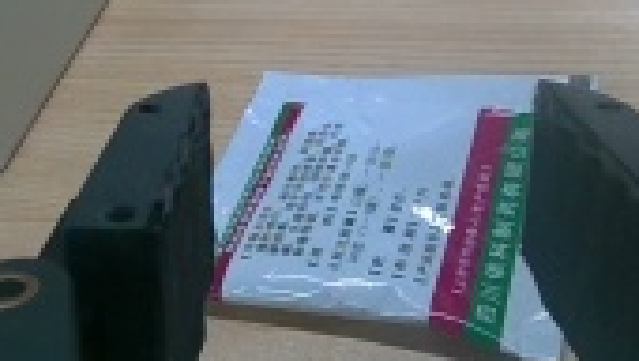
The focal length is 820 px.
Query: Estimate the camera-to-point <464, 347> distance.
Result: The depth is 6.4 in.
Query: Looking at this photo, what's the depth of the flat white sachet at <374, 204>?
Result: It's about 7.0 in away.
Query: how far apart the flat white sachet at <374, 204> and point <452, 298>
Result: Estimated: 1.1 in.
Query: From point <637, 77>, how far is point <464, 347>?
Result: It comes to 3.1 in.
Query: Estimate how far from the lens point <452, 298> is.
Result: Point <452, 298> sits about 6.3 in away.
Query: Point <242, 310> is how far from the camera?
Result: Point <242, 310> sits about 7.0 in away.
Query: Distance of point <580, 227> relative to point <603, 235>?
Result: Around 0.2 in, point to point.
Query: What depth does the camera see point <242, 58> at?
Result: I'd estimate 9.0 in.
